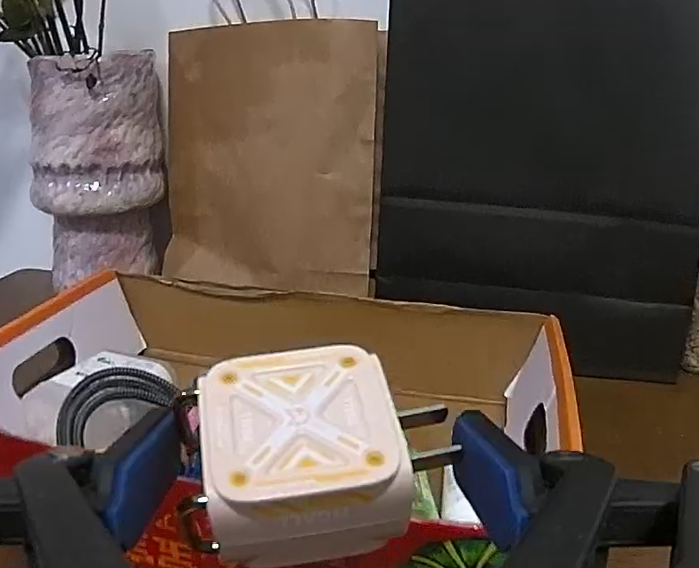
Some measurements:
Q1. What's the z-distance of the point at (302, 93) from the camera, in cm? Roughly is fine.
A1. 55 cm.

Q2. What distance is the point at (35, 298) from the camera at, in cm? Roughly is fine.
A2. 63 cm.

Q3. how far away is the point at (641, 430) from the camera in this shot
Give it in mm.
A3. 423 mm.

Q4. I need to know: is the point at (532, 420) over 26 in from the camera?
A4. No.

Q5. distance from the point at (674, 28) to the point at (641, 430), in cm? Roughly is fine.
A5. 29 cm.

